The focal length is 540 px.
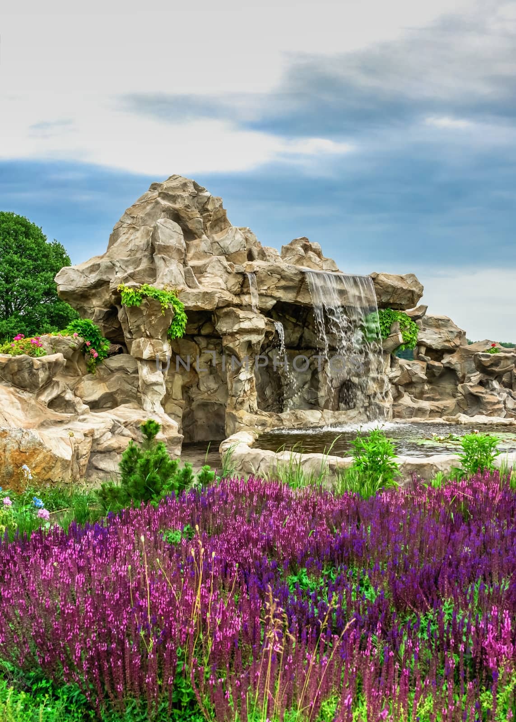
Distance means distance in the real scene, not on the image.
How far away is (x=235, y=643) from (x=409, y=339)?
23680 millimetres

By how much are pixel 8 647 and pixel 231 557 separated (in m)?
1.15

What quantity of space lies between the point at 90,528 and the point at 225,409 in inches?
640

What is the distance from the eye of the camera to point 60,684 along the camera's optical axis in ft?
7.29

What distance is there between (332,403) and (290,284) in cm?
557

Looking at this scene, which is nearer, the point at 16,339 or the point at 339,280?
the point at 16,339

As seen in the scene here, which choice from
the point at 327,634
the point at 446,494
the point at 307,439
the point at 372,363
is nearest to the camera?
the point at 327,634

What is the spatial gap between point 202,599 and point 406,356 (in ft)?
132

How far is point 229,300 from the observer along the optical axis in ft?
59.4

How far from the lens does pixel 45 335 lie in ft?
50.3

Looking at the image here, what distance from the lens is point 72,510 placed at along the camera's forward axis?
17.3 feet

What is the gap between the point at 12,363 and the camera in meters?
9.61

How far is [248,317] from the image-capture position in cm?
1842

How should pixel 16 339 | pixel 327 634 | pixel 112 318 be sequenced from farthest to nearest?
pixel 112 318 > pixel 16 339 > pixel 327 634

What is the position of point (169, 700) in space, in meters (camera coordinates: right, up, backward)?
(-0.33, -1.26, -2.00)

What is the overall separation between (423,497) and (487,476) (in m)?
1.14

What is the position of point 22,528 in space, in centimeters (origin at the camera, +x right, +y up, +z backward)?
(-180, -128, -412)

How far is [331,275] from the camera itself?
21250 millimetres

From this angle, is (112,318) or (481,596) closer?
(481,596)

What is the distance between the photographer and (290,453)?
6949 mm

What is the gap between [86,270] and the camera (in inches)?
711

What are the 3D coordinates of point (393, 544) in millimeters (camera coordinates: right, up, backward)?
(771, -1044, -3078)

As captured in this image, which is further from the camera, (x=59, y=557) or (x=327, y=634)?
(x=59, y=557)
